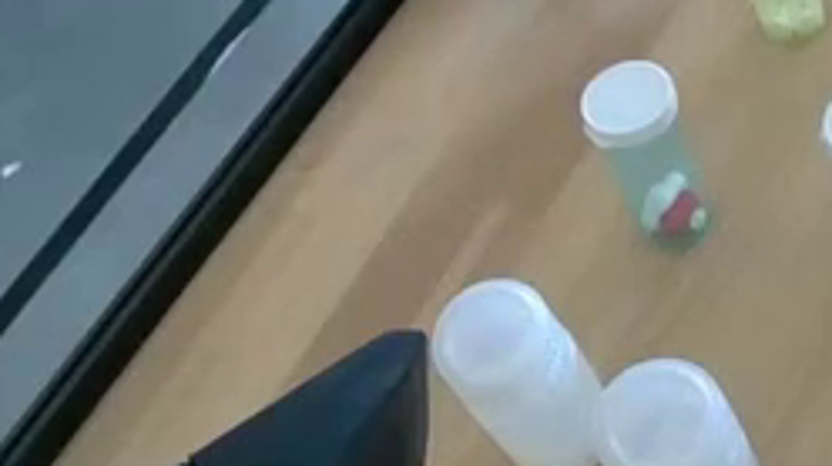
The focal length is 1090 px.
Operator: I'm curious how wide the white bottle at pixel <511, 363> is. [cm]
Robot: about 3.1 cm
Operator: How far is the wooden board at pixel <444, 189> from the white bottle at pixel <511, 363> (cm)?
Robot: about 32.7 cm
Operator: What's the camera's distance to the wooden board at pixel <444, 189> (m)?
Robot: about 0.586 m
